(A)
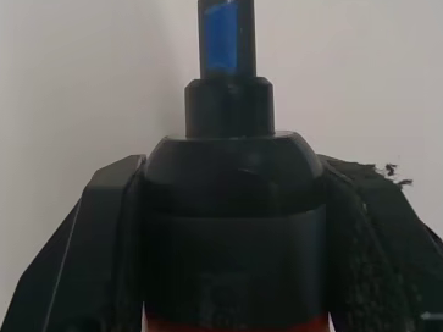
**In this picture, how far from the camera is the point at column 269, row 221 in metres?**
0.076

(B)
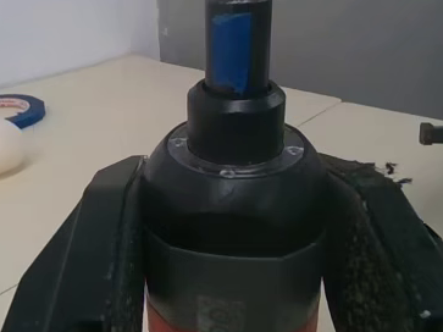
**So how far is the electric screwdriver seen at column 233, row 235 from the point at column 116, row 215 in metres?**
0.018

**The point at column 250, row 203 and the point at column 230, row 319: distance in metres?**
0.021

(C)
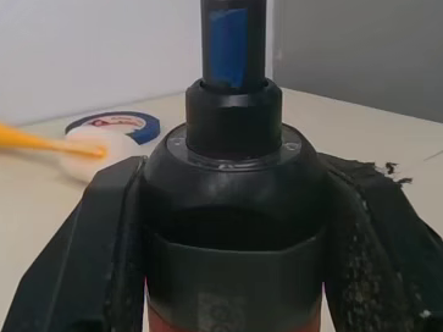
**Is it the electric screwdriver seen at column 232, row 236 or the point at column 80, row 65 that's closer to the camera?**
electric screwdriver seen at column 232, row 236

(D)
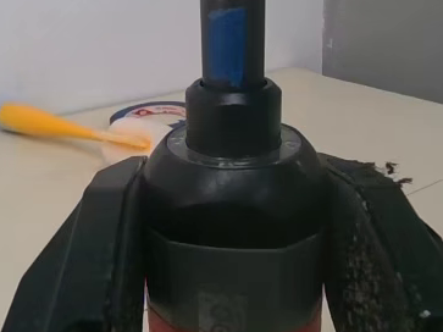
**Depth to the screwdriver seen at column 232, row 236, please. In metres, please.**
0.077

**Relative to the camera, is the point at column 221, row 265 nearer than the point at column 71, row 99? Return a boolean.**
true

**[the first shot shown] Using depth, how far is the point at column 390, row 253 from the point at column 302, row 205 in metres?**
0.016

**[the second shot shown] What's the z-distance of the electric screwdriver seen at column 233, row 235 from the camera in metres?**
0.075

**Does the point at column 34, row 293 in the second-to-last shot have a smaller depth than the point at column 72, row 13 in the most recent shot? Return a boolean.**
true

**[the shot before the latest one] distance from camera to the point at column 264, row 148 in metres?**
0.080

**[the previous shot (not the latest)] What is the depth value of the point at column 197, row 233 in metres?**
0.078

